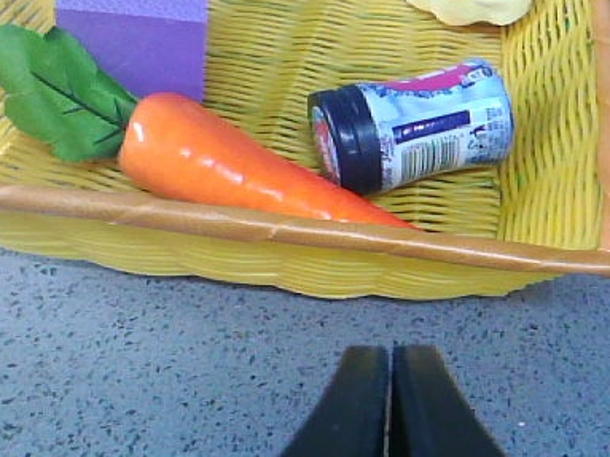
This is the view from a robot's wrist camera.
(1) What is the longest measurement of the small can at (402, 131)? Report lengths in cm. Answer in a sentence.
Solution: The overall length of the small can at (402, 131) works out to 8.4 cm.
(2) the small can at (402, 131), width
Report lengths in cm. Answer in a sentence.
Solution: Edge to edge, the small can at (402, 131) spans 4.1 cm.
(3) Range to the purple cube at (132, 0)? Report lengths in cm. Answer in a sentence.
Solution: The estimated depth of the purple cube at (132, 0) from the camera is 33.1 cm.
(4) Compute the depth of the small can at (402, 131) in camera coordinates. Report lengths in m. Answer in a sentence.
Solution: The small can at (402, 131) is at a depth of 0.321 m.
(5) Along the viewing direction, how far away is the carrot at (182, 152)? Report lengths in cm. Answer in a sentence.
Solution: The carrot at (182, 152) lies at roughly 31.0 cm from the camera.
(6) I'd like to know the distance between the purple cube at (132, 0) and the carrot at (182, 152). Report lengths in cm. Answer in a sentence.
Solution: As the crow flies, the purple cube at (132, 0) to the carrot at (182, 152) is 7.3 cm.
